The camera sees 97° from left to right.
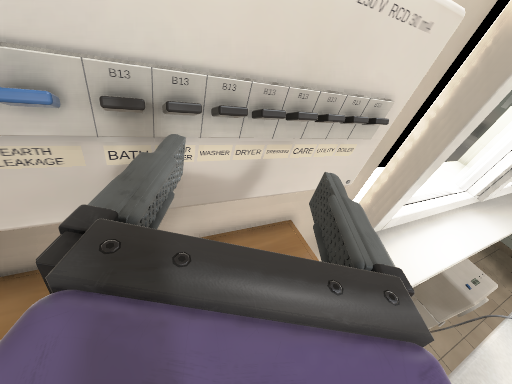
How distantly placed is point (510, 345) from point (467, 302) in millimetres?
787

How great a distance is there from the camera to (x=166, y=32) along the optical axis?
0.14 metres

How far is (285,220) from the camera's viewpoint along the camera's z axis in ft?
1.70

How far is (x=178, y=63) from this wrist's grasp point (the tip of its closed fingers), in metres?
0.09

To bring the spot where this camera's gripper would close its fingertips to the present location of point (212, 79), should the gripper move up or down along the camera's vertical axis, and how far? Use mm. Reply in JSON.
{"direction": "up", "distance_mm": 68}

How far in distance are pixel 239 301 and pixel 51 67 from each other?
0.16 m

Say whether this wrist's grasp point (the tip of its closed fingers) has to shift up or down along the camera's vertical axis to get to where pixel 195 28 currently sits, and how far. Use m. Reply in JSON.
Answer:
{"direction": "up", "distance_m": 0.092}

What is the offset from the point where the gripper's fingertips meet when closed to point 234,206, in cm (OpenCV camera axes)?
(-3.6, 3.9, 25.4)

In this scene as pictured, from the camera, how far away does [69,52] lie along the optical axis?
0.13 metres

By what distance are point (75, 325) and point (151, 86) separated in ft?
0.49

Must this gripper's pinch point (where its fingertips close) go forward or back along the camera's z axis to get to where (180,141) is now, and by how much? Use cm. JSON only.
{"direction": "back", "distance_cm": 2.1}

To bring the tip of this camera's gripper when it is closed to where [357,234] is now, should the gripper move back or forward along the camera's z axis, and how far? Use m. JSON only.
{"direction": "back", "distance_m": 0.048}

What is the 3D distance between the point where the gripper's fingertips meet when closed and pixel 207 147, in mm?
76

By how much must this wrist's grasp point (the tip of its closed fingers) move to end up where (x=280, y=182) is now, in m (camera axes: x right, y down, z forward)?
(0.033, 0.001, 0.139)

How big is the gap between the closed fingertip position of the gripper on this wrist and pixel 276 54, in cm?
10.0

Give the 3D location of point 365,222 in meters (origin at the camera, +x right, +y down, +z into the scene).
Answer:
(0.054, 0.015, 0.113)

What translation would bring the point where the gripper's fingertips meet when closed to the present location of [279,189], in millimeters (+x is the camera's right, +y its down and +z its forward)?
(33, 10, 148)

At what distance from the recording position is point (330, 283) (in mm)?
65

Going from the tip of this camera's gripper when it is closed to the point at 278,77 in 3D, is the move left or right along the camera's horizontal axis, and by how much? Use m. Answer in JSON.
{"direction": "right", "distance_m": 0.021}

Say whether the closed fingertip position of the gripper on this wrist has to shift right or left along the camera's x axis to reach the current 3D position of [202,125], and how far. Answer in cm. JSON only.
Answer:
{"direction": "left", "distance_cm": 4.1}
